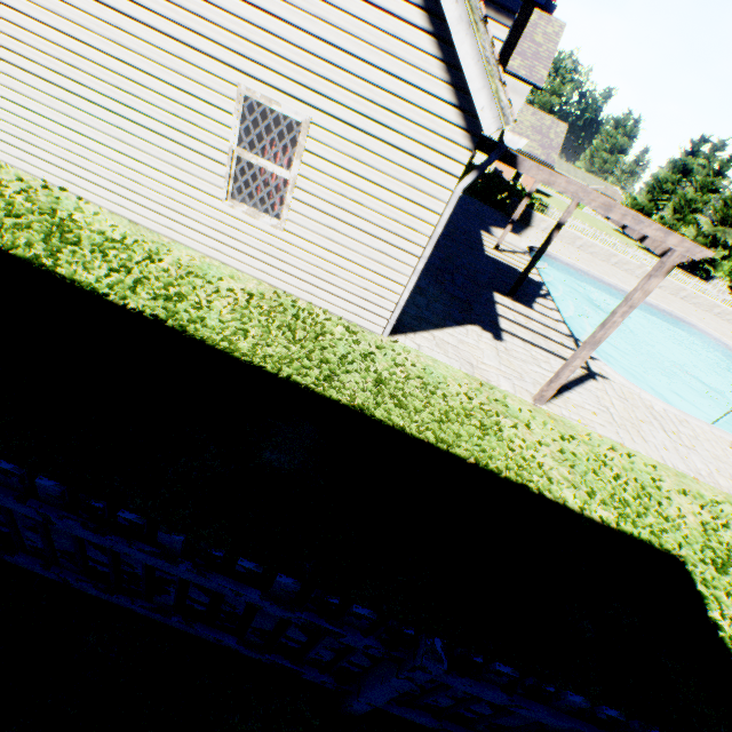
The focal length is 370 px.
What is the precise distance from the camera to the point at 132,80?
499 centimetres

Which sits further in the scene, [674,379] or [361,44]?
[674,379]

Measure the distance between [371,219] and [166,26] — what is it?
3.41 metres

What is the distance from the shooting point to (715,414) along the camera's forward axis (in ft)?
57.1

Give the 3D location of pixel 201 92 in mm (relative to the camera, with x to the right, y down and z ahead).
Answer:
(-2197, -3666, 4898)

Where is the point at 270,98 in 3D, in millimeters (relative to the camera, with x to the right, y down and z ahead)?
(-1244, -3477, 4766)

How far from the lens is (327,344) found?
18.0ft

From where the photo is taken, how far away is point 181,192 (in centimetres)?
571

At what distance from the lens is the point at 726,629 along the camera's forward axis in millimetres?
4332

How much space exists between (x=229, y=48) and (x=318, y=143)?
148cm

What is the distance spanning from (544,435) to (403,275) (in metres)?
3.35

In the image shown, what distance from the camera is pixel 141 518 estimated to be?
1.78 meters

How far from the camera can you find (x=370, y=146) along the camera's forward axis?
4848 mm

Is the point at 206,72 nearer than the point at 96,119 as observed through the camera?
Yes

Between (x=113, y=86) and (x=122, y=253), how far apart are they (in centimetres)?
224

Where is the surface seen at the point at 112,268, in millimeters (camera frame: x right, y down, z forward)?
(-3391, -1309, 4898)

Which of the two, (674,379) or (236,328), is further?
(674,379)

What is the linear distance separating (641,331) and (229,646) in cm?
2427

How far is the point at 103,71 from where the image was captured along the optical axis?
500 centimetres

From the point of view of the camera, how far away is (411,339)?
6.73 m

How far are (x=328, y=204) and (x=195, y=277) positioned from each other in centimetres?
233

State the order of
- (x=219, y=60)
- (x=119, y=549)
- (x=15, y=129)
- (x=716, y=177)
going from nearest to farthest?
(x=119, y=549)
(x=219, y=60)
(x=15, y=129)
(x=716, y=177)

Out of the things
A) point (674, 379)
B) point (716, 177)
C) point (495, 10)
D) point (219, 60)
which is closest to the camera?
point (219, 60)
